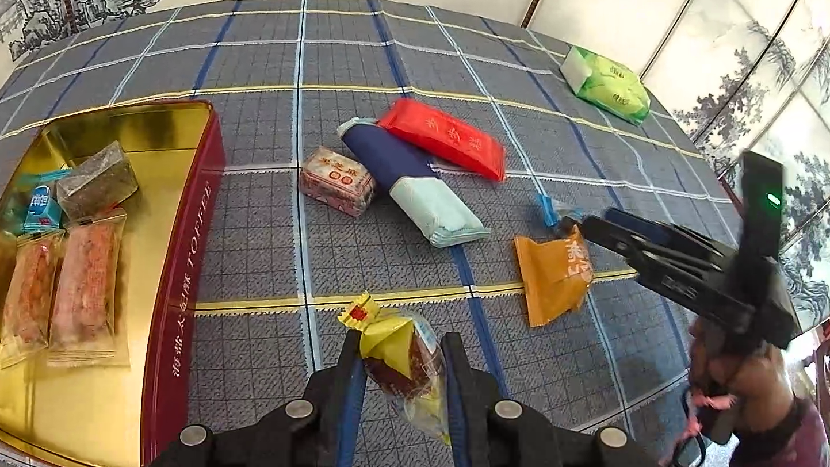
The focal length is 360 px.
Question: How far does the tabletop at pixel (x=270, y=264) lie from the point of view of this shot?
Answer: Roughly 20.5 cm

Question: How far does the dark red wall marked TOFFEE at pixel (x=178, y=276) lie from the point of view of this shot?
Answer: Roughly 15.2 cm

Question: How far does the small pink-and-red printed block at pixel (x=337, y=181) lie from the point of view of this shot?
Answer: Roughly 21.9 cm

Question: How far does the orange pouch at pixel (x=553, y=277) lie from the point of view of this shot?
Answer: Roughly 22.1 cm

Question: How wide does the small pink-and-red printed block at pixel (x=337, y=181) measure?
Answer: Roughly 3.5 cm

